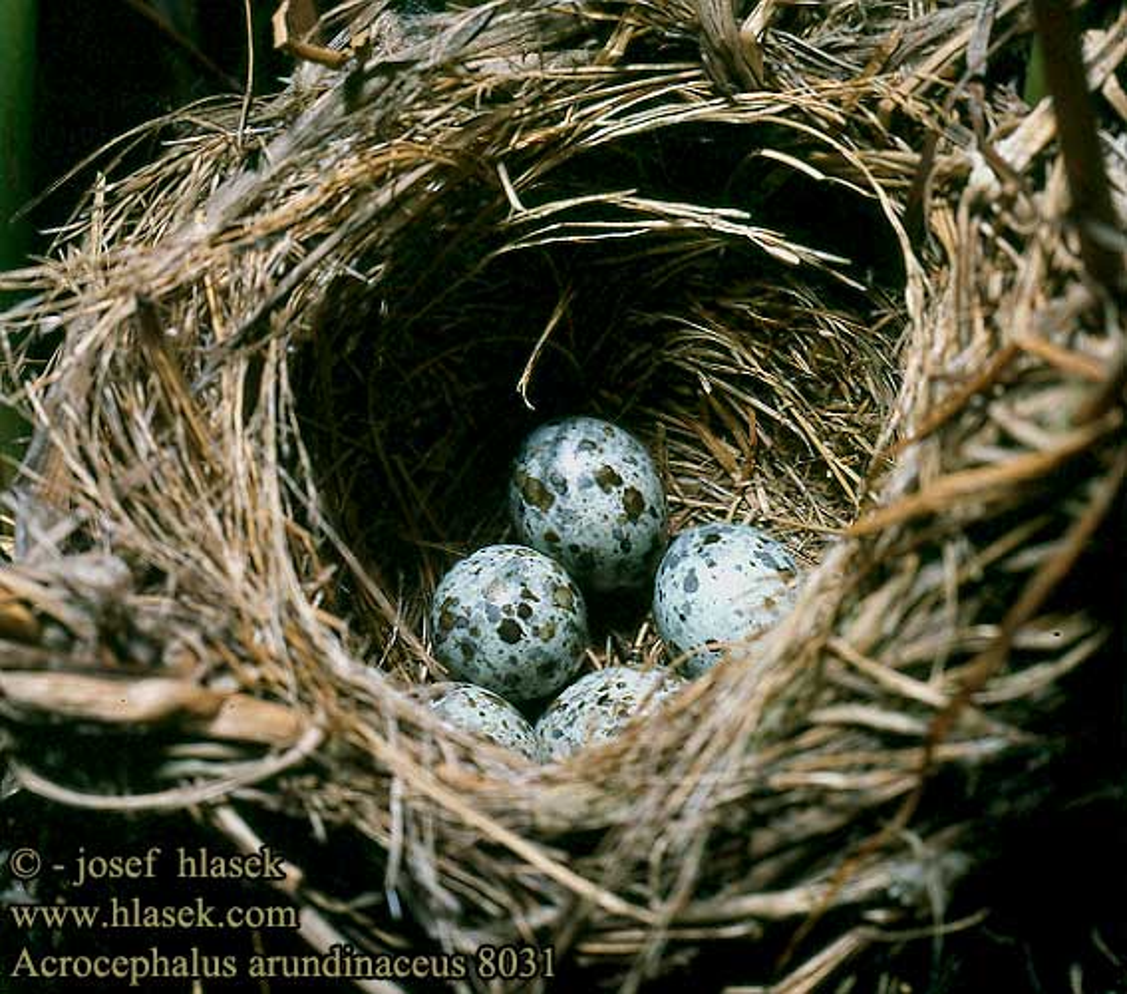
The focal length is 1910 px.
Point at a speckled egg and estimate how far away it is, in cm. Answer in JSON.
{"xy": [591, 501], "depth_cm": 20.3}
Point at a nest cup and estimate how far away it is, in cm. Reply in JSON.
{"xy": [595, 346], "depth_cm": 21.4}
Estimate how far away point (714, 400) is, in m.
0.213
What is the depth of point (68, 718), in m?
0.154
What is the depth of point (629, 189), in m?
0.198
